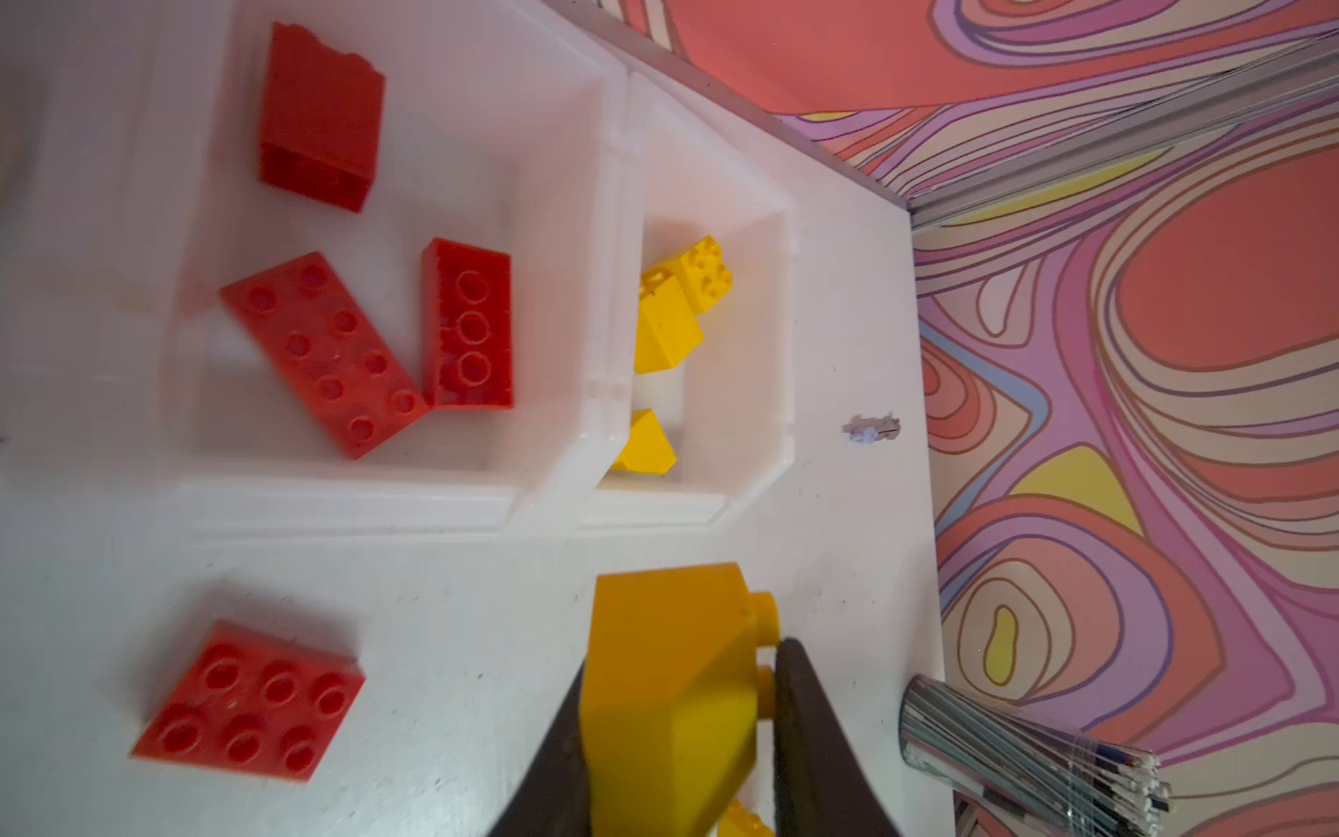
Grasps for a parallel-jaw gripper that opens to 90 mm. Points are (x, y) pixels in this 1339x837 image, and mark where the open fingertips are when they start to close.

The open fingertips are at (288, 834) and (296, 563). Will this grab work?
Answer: Yes

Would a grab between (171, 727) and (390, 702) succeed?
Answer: No

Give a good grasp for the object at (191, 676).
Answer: [[201, 796], [316, 608]]

